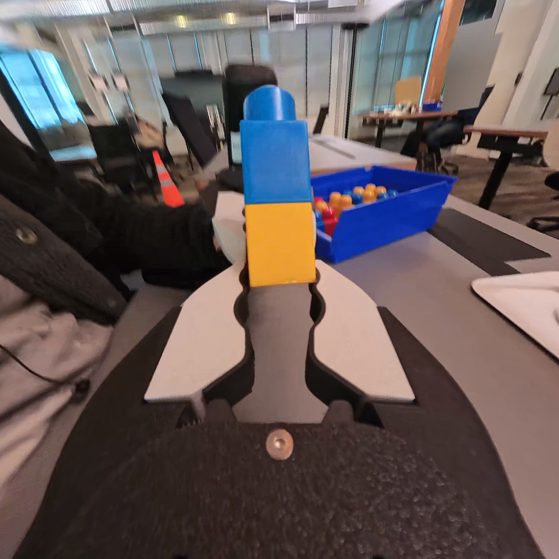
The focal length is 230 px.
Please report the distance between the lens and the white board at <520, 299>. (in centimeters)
30.9 centimeters
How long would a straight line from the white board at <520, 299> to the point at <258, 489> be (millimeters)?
417 millimeters
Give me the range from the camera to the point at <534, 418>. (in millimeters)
199 millimeters
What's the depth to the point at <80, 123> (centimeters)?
431.9 centimeters
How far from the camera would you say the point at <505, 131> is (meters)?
1.522 meters
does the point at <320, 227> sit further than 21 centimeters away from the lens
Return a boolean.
true
